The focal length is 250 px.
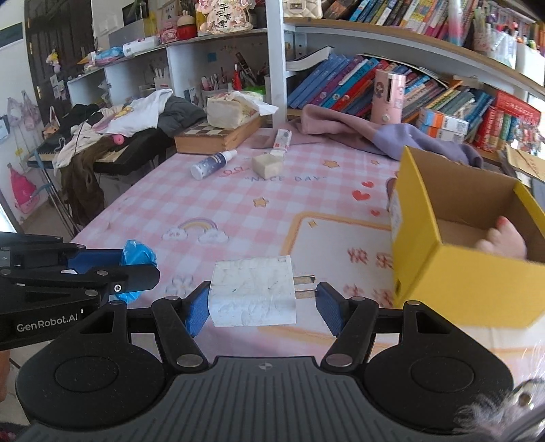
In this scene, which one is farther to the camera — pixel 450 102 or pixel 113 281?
pixel 450 102

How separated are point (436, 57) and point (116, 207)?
984mm

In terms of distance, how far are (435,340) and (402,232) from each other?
10.45 inches

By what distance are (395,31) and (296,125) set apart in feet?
1.28

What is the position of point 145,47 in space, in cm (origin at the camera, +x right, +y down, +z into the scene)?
(-46.9, -71.2, 74.3)

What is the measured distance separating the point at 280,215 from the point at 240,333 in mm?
202

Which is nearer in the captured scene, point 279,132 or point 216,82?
point 279,132

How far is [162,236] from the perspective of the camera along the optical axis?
0.37 meters

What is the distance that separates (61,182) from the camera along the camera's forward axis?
2.224ft

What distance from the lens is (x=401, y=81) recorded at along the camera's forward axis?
19.79 inches

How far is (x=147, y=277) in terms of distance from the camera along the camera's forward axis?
15.1cm

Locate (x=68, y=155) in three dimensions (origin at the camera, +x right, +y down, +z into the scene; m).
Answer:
(-0.653, -0.238, 0.638)

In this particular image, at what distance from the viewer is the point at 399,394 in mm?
41

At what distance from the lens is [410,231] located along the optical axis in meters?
0.25

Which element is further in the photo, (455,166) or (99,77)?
(99,77)

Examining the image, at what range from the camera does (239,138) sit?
61.1 cm

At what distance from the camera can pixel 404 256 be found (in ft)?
0.86
